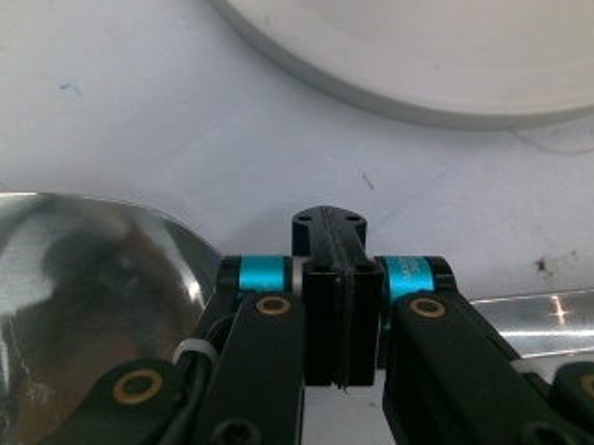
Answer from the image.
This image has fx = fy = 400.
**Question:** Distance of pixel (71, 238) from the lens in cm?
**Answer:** 9.8 centimetres or so.

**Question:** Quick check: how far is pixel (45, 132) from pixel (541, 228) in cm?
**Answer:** 15.7 centimetres

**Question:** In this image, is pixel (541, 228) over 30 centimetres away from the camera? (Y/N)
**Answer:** N

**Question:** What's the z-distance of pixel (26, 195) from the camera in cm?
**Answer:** 10.9 centimetres or so.

